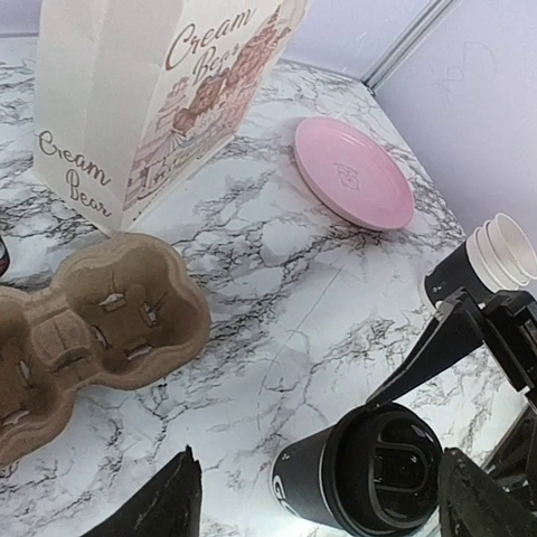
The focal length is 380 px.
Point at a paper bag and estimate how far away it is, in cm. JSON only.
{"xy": [148, 84], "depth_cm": 17.4}
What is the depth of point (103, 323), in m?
0.254
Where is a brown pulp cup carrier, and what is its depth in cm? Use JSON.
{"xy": [121, 318], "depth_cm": 26.4}
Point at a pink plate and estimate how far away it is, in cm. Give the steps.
Position in the image: (349, 172)
Endpoints: (297, 129), (409, 222)
Apparent size = √((409 − 297)² + (222 − 129)²) = 146 px
True size ≈ 19.7 cm
Distance from the camera = focal length × true size / apparent size = 380 × 19.7 / 146 = 51.3 cm
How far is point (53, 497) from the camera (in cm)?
17.6
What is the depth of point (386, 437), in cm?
19.7
